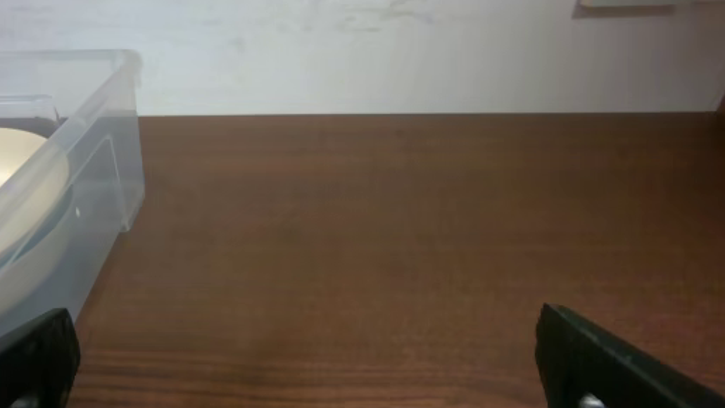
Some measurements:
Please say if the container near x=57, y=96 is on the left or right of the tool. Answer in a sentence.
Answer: Relative to my fingers, the container near x=57, y=96 is on my left.
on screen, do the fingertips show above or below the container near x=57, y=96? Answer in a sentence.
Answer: The fingertips appear below the container near x=57, y=96 in the 2D image.
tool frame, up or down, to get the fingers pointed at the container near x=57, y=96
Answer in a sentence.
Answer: For pointing at the container near x=57, y=96, the required vertical shift in the tool frame is down.
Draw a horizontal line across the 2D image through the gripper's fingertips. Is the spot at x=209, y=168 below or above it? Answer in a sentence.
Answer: In the 2D image, the spot at x=209, y=168 is above the gripper's fingertips.
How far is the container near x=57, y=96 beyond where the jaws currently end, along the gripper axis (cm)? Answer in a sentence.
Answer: To be level with the container near x=57, y=96, the gripper must still advance 33.7 cm.
